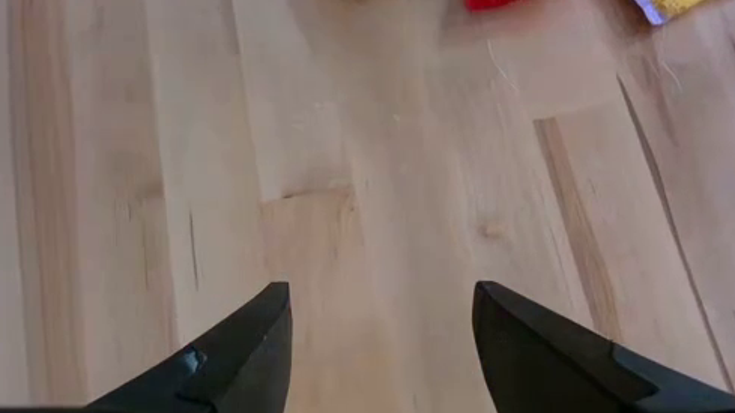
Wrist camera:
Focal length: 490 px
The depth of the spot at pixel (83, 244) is 22.4cm.
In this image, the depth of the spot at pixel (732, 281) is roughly 20.7cm.
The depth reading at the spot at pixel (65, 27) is 25.6cm.
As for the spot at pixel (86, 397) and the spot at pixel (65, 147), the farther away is the spot at pixel (65, 147).
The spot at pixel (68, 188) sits 23.2cm from the camera.
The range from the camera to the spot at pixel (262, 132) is 23.5cm.
